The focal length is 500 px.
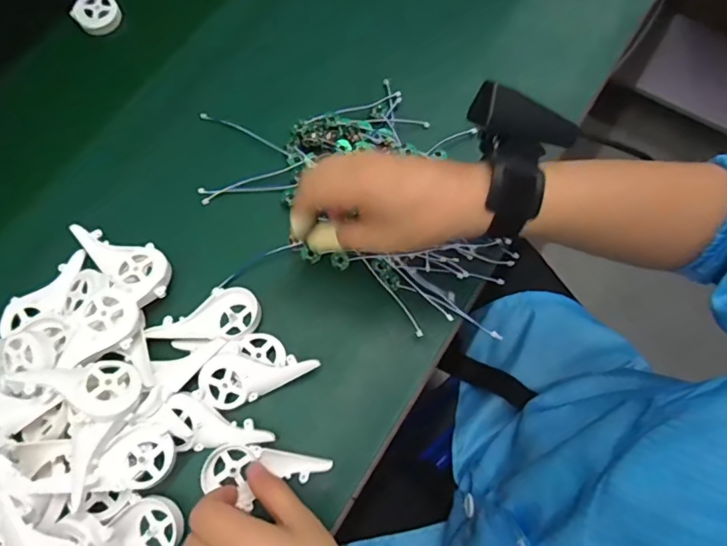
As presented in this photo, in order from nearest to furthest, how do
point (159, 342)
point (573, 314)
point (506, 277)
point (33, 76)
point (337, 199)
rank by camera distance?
point (337, 199) → point (159, 342) → point (33, 76) → point (573, 314) → point (506, 277)

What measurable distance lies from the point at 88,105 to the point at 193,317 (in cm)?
28.7

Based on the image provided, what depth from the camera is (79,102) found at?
1.761ft

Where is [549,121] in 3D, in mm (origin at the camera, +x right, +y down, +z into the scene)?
(127, -103, 344)

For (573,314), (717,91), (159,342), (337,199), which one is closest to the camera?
(337,199)

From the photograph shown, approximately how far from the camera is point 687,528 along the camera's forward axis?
242 millimetres

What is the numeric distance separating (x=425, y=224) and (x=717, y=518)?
21.5 cm

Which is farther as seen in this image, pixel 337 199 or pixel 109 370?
pixel 109 370

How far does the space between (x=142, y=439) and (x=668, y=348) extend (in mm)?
791

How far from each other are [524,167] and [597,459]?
0.198 meters

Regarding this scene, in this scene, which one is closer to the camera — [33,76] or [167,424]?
[167,424]

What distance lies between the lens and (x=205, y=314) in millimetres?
429

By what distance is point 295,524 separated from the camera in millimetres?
334

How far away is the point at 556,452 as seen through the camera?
37.5cm

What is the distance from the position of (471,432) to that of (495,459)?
11.9 centimetres

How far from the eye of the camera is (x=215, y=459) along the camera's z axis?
0.388 meters

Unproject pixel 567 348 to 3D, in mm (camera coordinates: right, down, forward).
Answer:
(242, 90, 597)

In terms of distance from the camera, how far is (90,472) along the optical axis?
14.12 inches

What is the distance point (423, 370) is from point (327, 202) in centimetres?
16.9

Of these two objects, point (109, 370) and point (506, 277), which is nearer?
point (109, 370)

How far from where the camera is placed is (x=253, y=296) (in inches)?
16.92

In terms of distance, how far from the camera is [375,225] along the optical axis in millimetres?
338

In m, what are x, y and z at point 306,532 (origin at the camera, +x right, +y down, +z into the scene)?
(-0.038, 0.171, 0.331)
